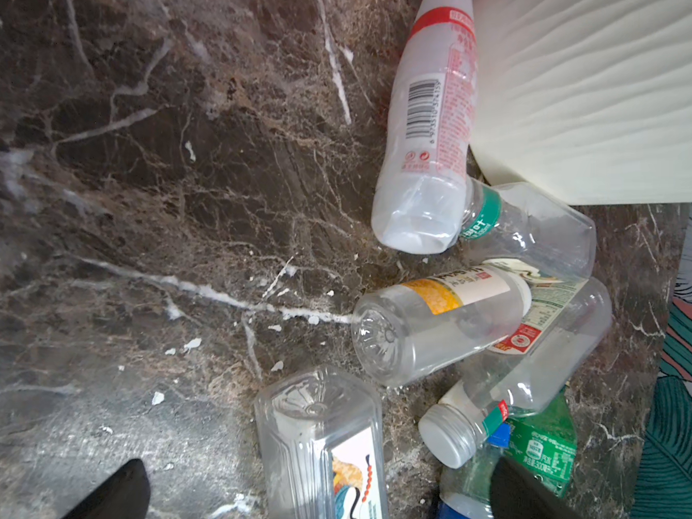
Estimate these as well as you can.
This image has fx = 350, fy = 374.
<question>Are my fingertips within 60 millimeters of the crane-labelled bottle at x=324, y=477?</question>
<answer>nope</answer>
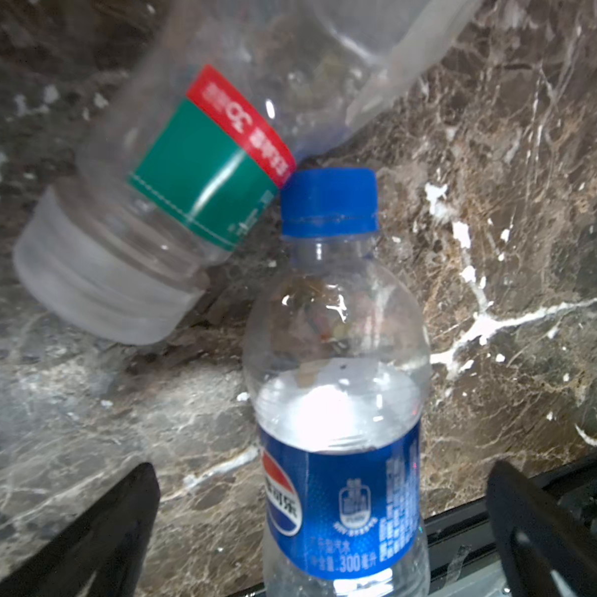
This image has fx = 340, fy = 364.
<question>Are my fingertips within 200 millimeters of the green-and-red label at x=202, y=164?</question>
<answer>yep</answer>
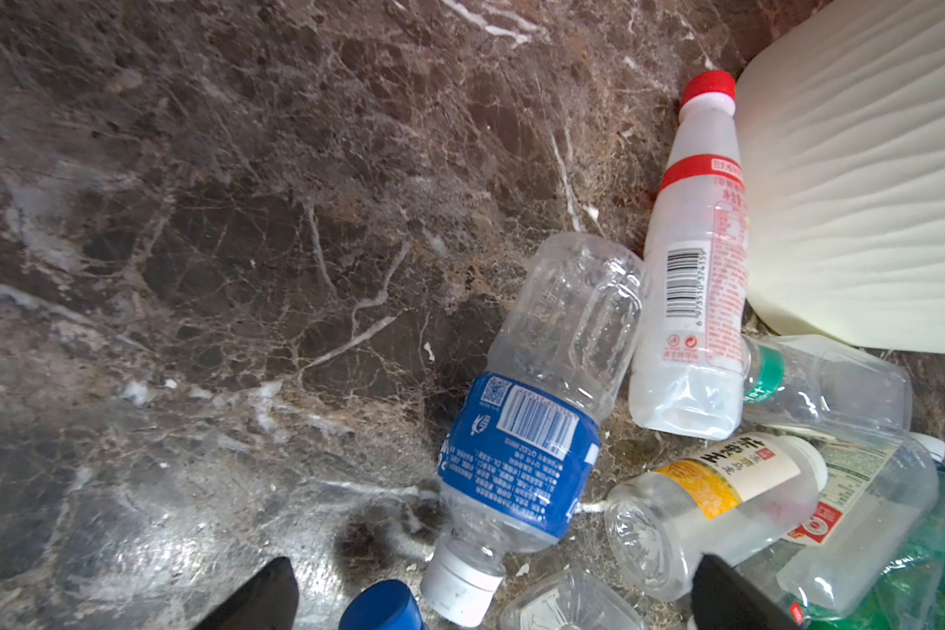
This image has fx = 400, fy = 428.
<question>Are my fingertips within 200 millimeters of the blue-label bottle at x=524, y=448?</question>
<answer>yep</answer>
